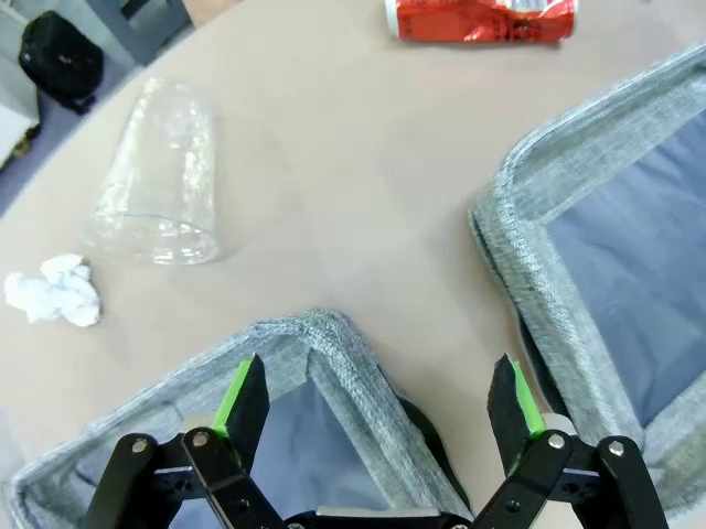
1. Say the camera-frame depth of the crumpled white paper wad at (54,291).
24.7 cm
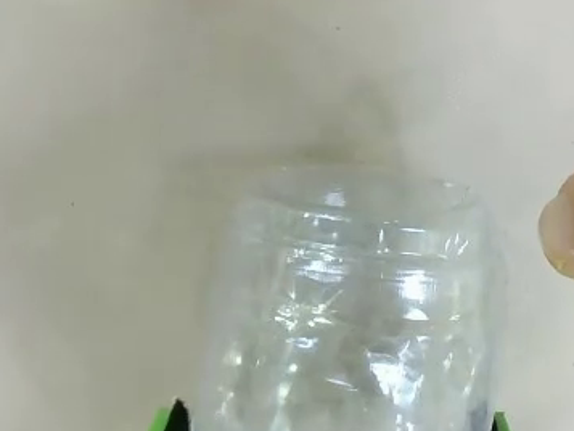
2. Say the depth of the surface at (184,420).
12.9 cm
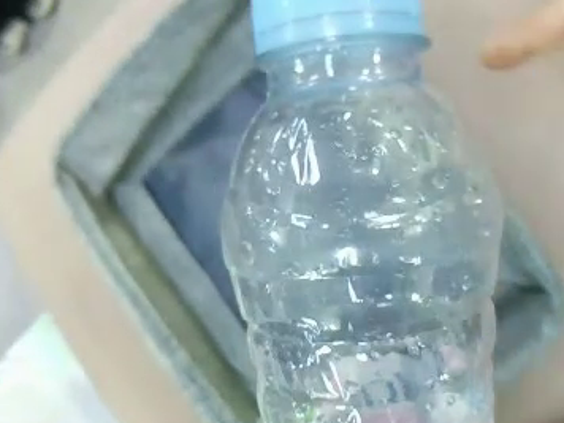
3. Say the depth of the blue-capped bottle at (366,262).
8.2 cm
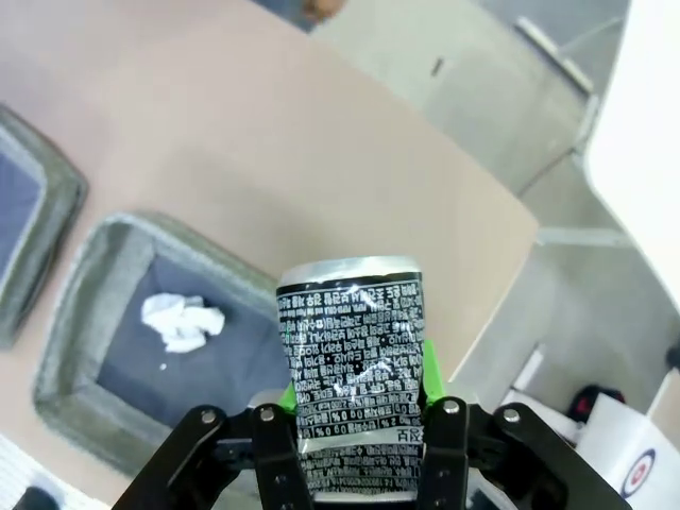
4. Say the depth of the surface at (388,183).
39.5 cm
